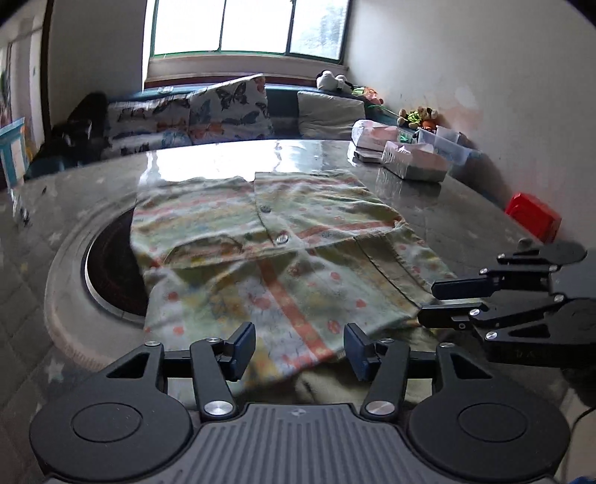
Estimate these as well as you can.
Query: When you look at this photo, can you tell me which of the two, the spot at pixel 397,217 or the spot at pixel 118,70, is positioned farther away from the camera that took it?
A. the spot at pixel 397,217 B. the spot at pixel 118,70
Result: B.
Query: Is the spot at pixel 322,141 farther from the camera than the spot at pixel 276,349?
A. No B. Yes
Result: B.
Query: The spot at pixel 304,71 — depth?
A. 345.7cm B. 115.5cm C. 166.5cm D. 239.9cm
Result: D.
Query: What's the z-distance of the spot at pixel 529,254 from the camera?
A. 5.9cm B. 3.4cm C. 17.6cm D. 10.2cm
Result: C.
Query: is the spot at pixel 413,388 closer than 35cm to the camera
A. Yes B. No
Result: A.
